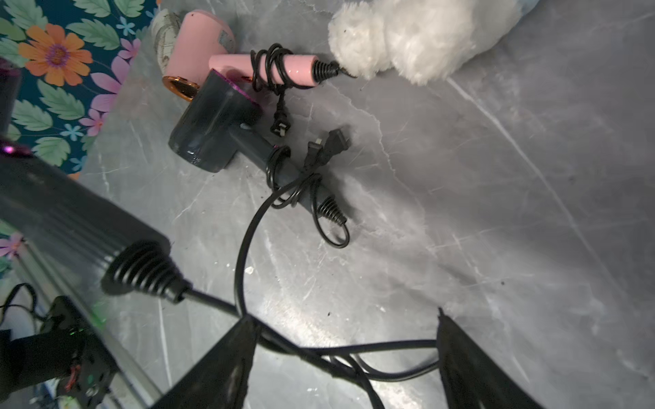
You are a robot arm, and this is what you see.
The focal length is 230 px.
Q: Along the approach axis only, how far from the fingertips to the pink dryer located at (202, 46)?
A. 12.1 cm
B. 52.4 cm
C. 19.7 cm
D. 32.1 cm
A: D. 32.1 cm
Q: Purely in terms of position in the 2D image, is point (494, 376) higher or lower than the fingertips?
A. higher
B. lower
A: B. lower
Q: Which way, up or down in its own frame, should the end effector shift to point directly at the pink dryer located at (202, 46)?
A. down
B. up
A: B. up
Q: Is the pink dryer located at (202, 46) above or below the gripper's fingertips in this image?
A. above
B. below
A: A. above
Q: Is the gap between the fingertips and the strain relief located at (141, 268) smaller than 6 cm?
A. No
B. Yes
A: A. No
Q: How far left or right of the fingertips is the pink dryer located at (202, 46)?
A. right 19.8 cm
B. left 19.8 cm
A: B. left 19.8 cm
